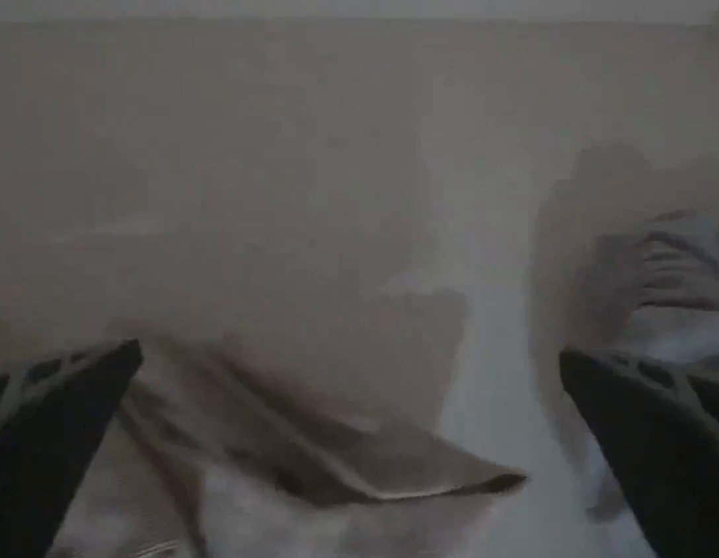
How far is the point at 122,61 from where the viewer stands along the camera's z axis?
1.287ft

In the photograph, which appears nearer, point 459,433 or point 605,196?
point 459,433

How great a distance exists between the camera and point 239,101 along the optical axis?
38.3 cm

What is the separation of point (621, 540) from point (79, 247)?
11.53 inches

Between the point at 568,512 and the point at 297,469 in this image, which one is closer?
the point at 297,469

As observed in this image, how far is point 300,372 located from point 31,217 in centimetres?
16.9

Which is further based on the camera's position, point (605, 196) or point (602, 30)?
point (602, 30)

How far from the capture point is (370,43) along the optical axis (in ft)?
1.36

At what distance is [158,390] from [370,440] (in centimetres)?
9.0

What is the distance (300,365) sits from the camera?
0.31 metres

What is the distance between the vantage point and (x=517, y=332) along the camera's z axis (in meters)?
0.33

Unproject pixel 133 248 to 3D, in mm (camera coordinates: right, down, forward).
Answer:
(-118, -14, 331)

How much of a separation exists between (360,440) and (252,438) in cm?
4.3

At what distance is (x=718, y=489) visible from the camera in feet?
0.25

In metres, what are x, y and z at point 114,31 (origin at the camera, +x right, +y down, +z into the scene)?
(-0.166, -0.163, 0.405)

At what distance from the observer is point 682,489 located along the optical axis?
8.2 centimetres

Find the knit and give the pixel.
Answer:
(258, 485)

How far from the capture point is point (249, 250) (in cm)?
33.5
